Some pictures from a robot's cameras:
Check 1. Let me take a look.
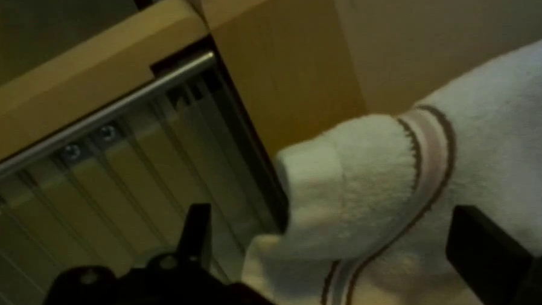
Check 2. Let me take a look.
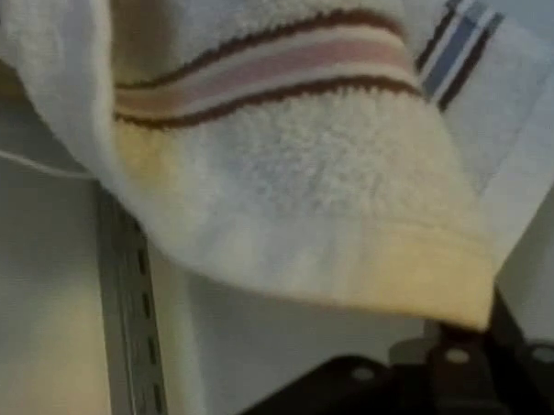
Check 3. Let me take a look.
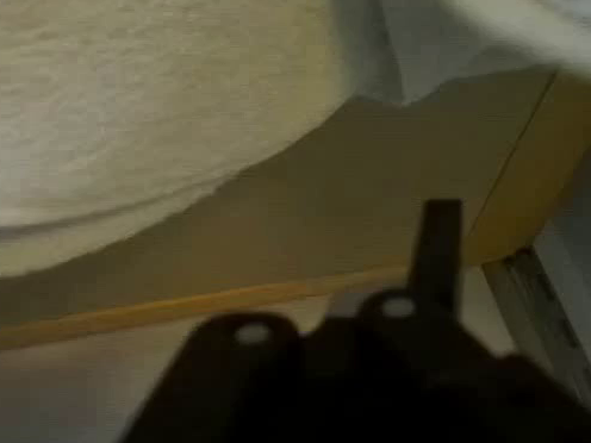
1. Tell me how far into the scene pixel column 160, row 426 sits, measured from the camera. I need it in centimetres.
10
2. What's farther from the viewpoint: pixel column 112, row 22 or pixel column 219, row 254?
pixel column 219, row 254
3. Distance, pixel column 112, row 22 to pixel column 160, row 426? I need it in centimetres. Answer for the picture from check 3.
13
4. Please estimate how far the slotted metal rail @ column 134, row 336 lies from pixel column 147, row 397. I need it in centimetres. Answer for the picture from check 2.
4
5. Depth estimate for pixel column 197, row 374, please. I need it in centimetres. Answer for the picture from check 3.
11
